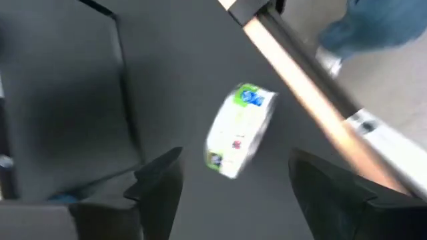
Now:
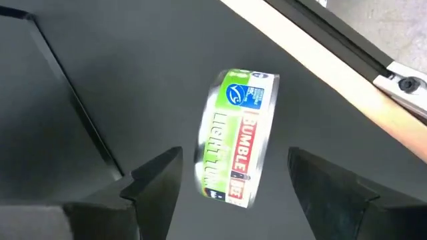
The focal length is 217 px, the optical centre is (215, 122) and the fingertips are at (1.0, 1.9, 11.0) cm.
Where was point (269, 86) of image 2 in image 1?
[269, 97]
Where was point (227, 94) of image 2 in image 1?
[241, 95]
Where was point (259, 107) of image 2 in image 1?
[259, 106]
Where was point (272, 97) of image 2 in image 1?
[269, 104]
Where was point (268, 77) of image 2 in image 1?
[270, 92]
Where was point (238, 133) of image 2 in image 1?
[243, 117]
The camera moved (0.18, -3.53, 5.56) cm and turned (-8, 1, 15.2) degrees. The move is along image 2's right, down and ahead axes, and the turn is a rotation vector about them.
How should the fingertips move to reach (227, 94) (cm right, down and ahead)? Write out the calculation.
Same point in image 1: (241, 95)
Lens distortion: small
With the camera's turn undone = (241, 95) rotated by (8, -1, -15.2) degrees = (226, 58)
Disparity in y = 58 - 94 = -36 px
Pixels from centre = 58 - 122 = -64 px
Depth = (focal length * move down - pixels from centre * move ahead) / disparity = (217 * (-3.53) - (-64) * 5.56) / (-36) = (-766.01 - (-355.84)) / (-36) = -410.17 / (-36) = 11.4 cm
Right of the camera = (x - centre x) * depth / focal length = (227 - 215) * 11.4 / 217 = 0.6 cm
Down from the camera = (y - centre y) * depth / focal length = (94 - 122) * 11.4 / 217 = -1.5 cm
Offset = (right, down, depth) - fingertips = (0.6, -1.5, 11.4) - (1.0, 1.9, 11.0) = (-0.4, -3.4, 0.4) cm
Would closing now pinch that exact spot? no
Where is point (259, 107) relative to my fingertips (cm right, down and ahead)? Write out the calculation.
Same point in image 1: (259, 106)
Lens distortion: small
With the camera's turn undone = (259, 106) rotated by (8, -1, -15.2) degrees = (246, 65)
Disparity in y = 65 - 107 = -42 px
Pixels from centre = 65 - 122 = -57 px
Depth = (focal length * move down - pixels from centre * move ahead) / disparity = (217 * (-3.53) - (-57) * 5.56) / (-42) = (-766.01 - (-316.92)) / (-42) = -449.09 / (-42) = 10.7 cm
Right of the camera = (x - centre x) * depth / focal length = (259 - 215) * 10.7 / 217 = 2.2 cm
Down from the camera = (y - centre y) * depth / focal length = (107 - 122) * 10.7 / 217 = -0.7 cm
Offset = (right, down, depth) - fingertips = (2.2, -0.7, 10.7) - (1.0, 1.9, 11.0) = (1.2, -2.6, -0.3) cm
Would closing now pinch that exact spot? no
